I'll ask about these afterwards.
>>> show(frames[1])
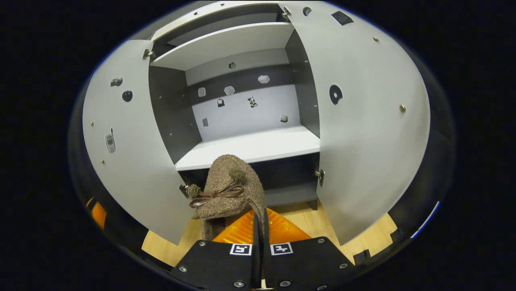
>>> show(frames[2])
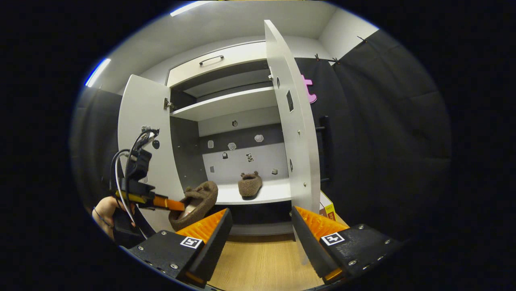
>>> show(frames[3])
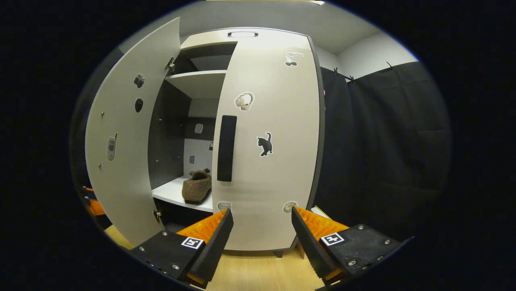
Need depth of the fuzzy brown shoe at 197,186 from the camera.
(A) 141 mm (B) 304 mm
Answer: (B) 304 mm
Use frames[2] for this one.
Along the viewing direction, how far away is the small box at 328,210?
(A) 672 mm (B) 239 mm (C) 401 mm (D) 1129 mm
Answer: (C) 401 mm
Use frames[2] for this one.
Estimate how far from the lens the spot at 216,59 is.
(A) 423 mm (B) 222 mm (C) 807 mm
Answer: (A) 423 mm
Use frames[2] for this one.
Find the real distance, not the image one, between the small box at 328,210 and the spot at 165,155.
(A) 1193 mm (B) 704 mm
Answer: (B) 704 mm
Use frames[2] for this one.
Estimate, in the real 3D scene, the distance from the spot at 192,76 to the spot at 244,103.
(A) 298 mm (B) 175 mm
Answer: (A) 298 mm
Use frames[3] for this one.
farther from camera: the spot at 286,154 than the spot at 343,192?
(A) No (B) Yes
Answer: (A) No
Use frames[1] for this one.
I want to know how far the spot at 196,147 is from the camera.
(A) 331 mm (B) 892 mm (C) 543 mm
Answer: (C) 543 mm
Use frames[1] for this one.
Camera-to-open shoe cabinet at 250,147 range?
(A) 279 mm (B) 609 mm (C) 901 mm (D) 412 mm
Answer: (D) 412 mm
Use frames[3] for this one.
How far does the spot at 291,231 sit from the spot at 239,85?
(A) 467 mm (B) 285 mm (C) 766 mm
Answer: (A) 467 mm
